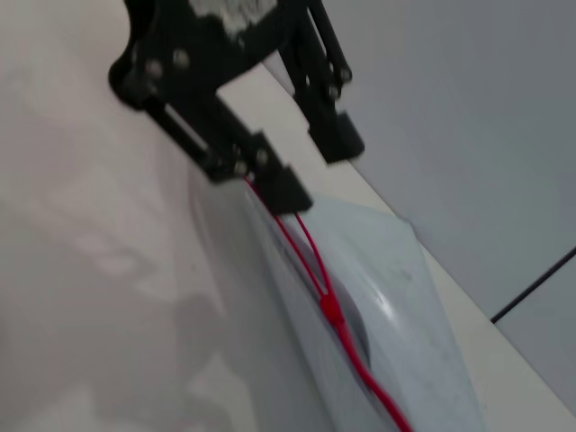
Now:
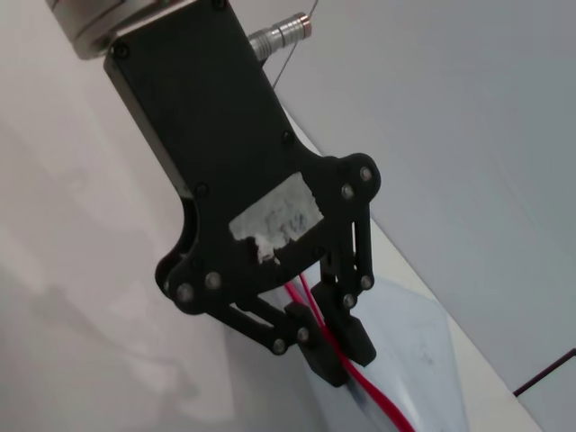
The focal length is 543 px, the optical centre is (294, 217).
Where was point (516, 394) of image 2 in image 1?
[493, 321]
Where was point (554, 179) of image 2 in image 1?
[524, 96]
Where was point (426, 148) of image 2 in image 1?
[394, 78]
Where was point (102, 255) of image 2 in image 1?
[55, 193]
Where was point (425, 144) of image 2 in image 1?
[393, 73]
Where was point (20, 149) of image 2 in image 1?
out of view
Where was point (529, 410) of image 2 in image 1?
[506, 335]
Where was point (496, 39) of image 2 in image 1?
out of view
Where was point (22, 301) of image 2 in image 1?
out of view
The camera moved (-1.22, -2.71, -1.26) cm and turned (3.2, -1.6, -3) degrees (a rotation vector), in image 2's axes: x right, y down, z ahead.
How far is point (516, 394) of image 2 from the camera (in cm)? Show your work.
In image 1: (493, 321)
Lens distortion: small
Without the rotation = (493, 321) rotated by (-3.2, 1.6, 3) degrees = (506, 365)
Shift in y = 365 - 394 = -29 px
Pixels from centre = 365 - 217 = 148 px
Depth = (focal length * move down - pixels from centre * move ahead) / shift = (543 * (-2.71) - 148 * (-1.26)) / (-29) = (-1471.53 - (-186.48)) / (-29) = -1285.05 / (-29) = 44.3 cm
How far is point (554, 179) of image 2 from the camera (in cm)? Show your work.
In image 1: (524, 96)
Lens distortion: small
Without the rotation = (524, 96) rotated by (-3.2, 1.6, 3) degrees = (545, 139)
Shift in y = 139 - 179 = -40 px
Pixels from centre = 139 - 217 = -78 px
Depth = (focal length * move down - pixels from centre * move ahead) / shift = (543 * (-2.71) - (-78) * (-1.26)) / (-40) = (-1471.53 - 98.28) / (-40) = -1569.81 / (-40) = 39.2 cm
